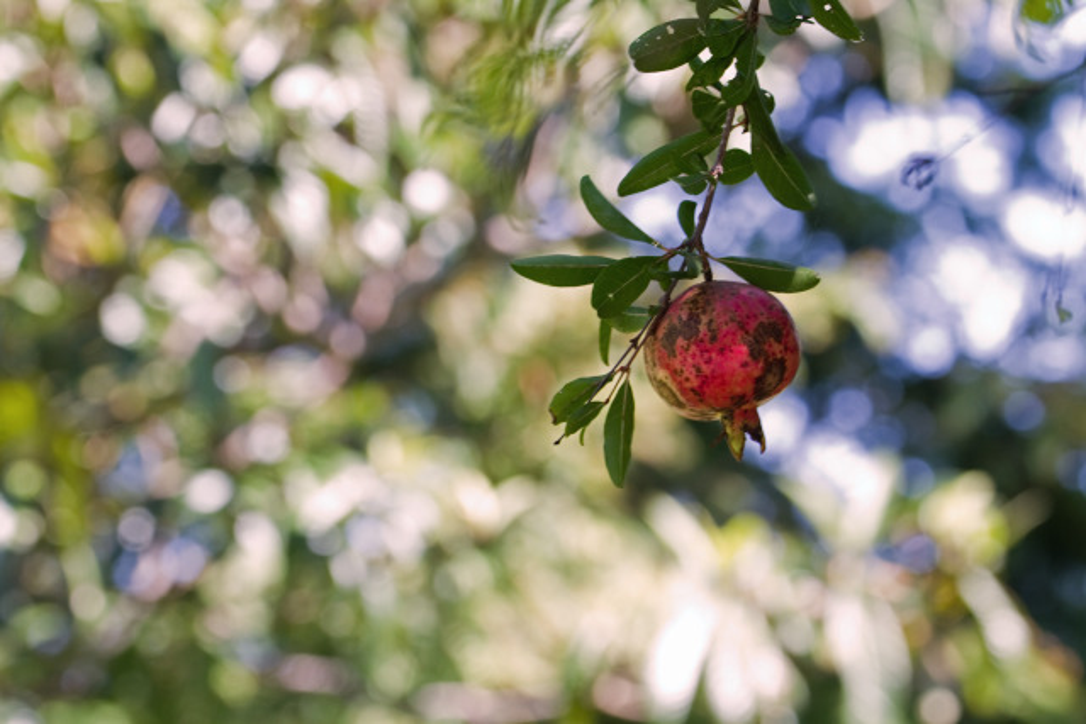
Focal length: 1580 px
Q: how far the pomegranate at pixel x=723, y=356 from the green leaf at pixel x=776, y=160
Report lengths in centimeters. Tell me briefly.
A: Looks like 9.4 centimetres.
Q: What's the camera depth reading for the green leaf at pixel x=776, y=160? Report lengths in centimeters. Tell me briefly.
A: About 72.8 centimetres.
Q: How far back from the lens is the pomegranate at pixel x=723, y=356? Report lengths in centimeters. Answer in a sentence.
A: Its depth is about 72.6 centimetres.
